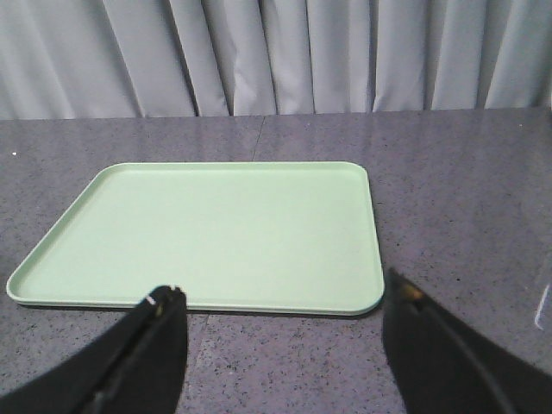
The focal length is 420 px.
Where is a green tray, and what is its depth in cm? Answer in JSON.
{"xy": [250, 236], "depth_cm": 48.0}
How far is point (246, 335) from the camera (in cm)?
37.7
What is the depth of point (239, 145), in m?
0.688
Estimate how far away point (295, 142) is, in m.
0.684
